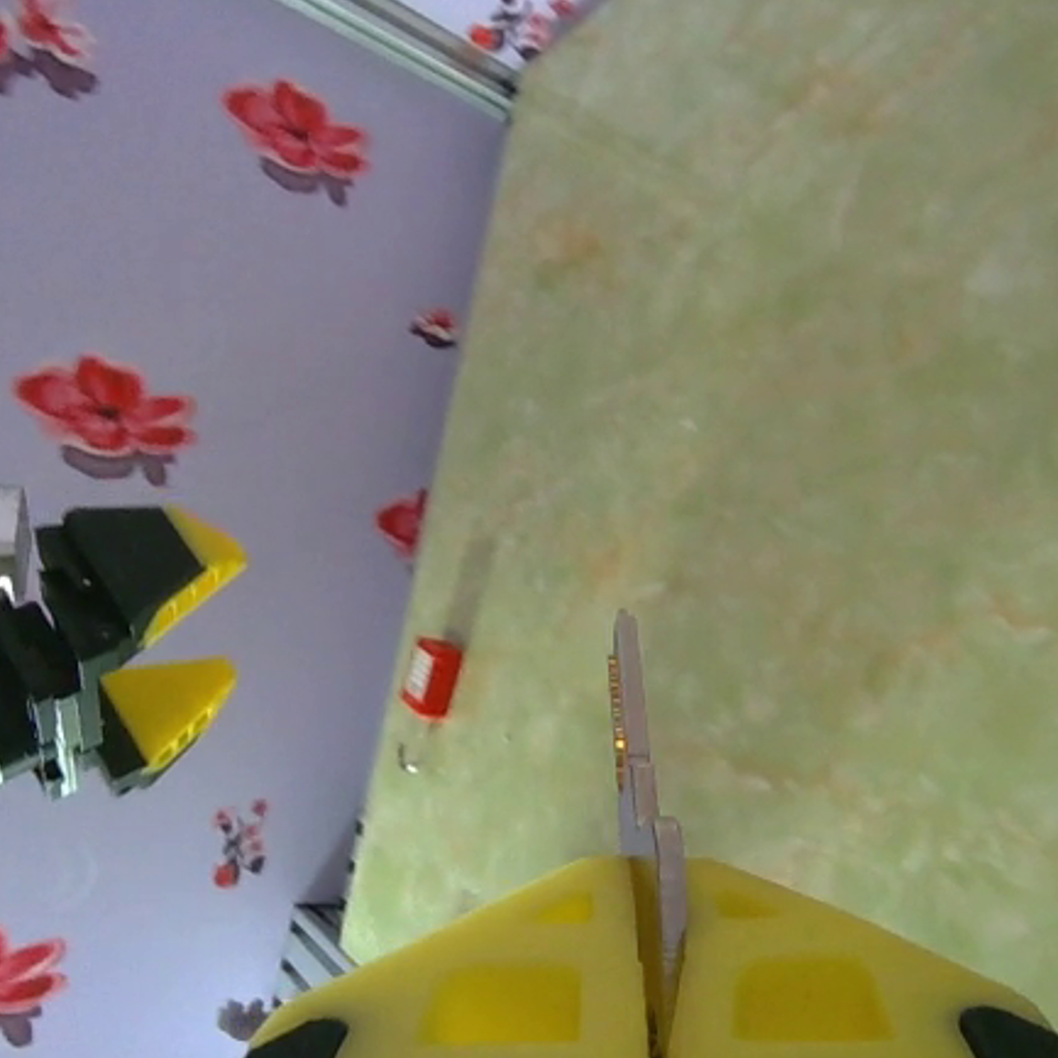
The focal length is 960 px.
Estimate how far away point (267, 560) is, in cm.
75.7
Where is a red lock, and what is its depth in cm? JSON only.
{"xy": [436, 660], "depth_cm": 62.4}
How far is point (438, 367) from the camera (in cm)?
84.6
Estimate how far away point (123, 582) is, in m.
0.364
